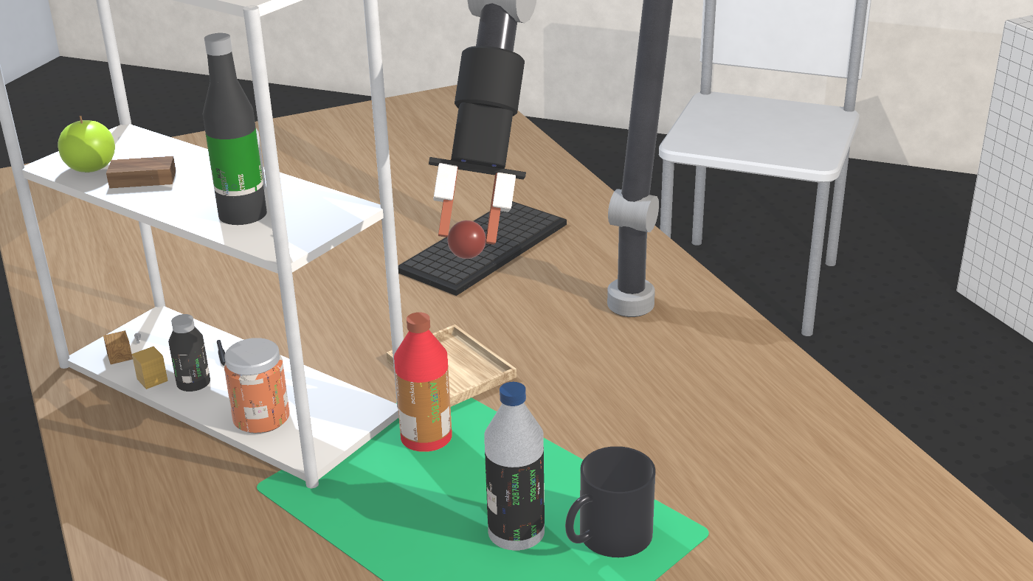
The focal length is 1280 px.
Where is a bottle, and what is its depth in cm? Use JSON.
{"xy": [514, 472], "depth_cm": 148.1}
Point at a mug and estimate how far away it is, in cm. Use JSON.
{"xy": [611, 511], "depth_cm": 149.2}
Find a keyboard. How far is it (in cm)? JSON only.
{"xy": [469, 272], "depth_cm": 209.0}
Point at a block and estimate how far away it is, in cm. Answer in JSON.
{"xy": [150, 367], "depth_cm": 181.6}
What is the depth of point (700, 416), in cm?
176.8
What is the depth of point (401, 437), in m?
1.723
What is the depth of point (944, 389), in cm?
304.3
